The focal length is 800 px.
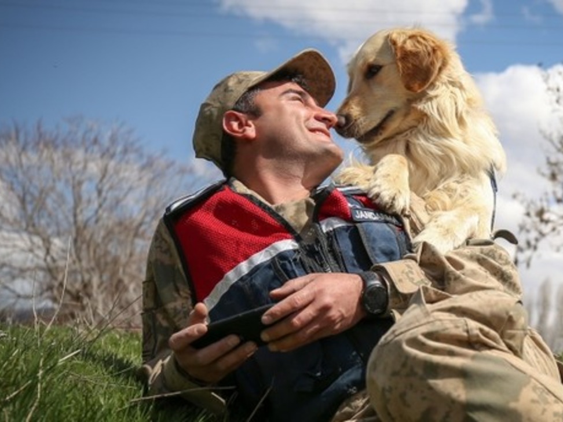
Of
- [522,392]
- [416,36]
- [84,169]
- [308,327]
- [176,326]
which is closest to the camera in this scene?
[522,392]

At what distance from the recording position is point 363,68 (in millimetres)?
5607

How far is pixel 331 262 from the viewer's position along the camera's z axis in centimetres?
336

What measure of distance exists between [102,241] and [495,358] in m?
21.1

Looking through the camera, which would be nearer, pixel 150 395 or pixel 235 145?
pixel 150 395

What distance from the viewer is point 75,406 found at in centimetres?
281

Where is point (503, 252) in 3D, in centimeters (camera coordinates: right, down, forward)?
(91, 17, 326)

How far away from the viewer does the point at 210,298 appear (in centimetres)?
341

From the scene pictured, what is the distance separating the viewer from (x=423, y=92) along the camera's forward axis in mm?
5269

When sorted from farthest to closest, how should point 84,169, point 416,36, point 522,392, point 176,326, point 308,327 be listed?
1. point 84,169
2. point 416,36
3. point 176,326
4. point 308,327
5. point 522,392

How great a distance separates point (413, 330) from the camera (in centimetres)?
249

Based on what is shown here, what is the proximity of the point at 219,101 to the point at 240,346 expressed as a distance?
1.68 metres

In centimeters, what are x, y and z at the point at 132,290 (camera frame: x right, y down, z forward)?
(-363, 193, 1975)

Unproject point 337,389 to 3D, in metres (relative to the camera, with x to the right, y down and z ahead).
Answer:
(0.21, 0.68, 3.05)

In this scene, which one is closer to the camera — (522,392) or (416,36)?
(522,392)

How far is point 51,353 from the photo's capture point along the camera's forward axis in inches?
118

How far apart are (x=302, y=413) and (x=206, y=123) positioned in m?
1.80

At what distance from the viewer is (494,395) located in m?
2.32

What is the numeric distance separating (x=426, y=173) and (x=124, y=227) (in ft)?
62.2

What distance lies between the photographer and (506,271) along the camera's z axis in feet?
10.3

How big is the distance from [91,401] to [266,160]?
1.56 m

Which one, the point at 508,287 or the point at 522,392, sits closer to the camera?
the point at 522,392

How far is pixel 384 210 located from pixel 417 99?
1692 mm
